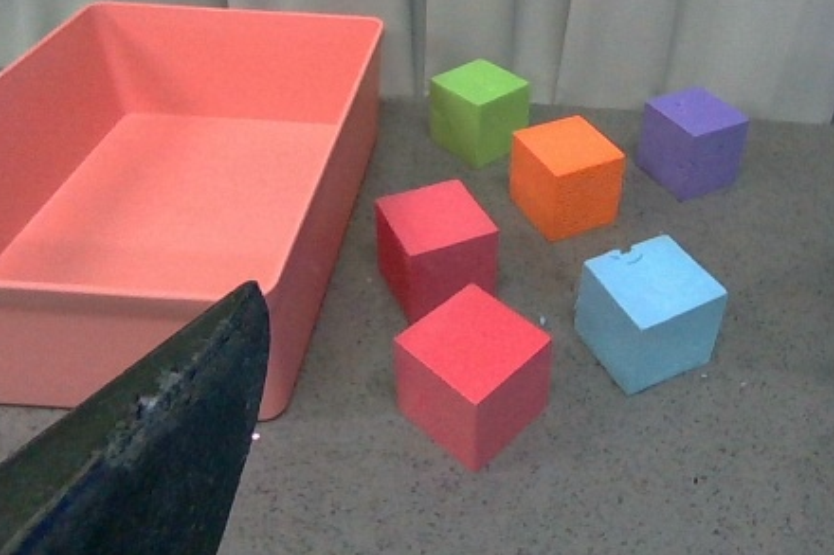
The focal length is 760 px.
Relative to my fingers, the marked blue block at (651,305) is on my right.
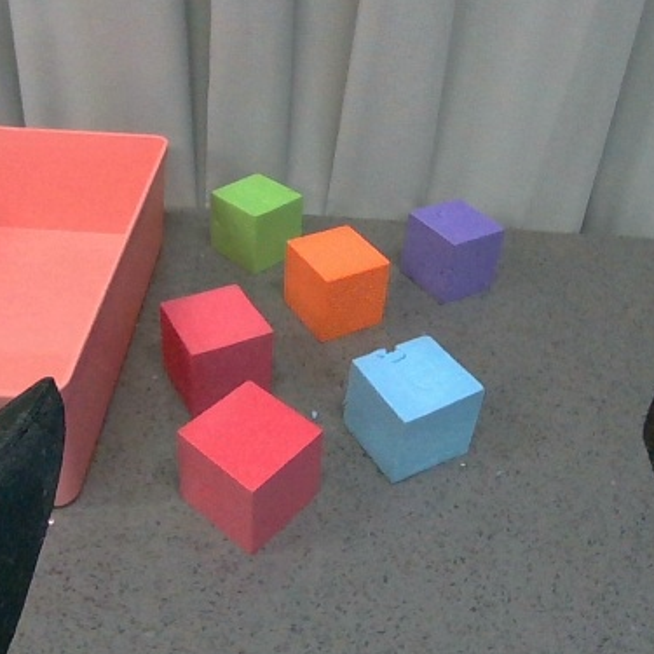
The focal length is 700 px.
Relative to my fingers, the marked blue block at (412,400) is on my right.
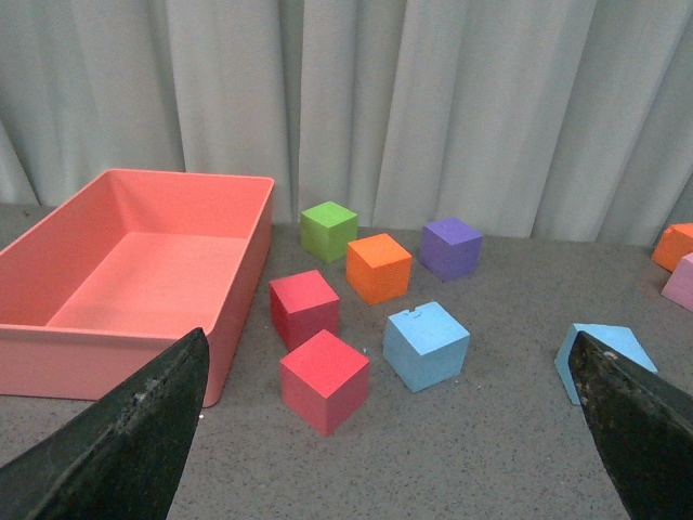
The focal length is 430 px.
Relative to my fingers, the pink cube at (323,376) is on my left.
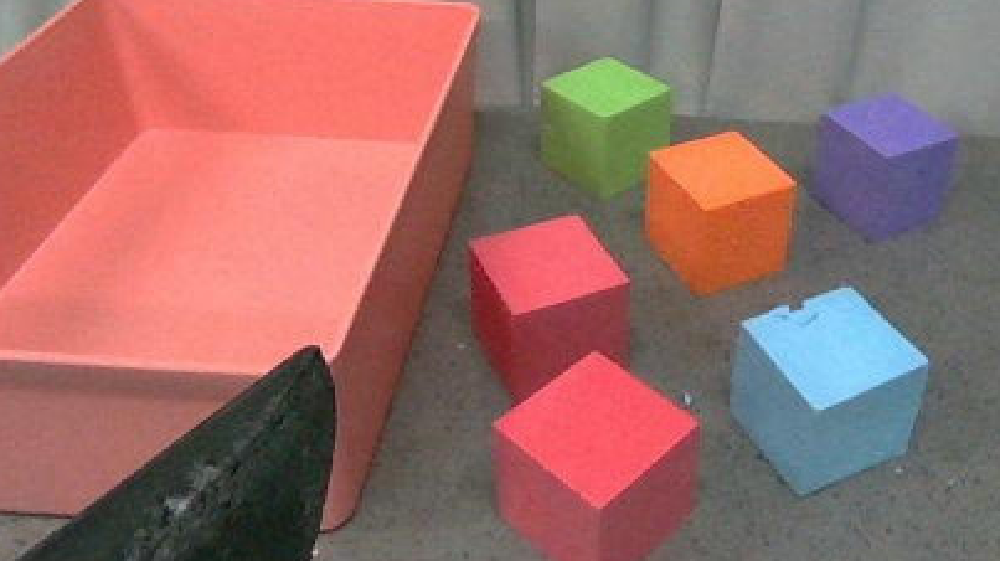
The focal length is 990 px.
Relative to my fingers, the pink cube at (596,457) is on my left.
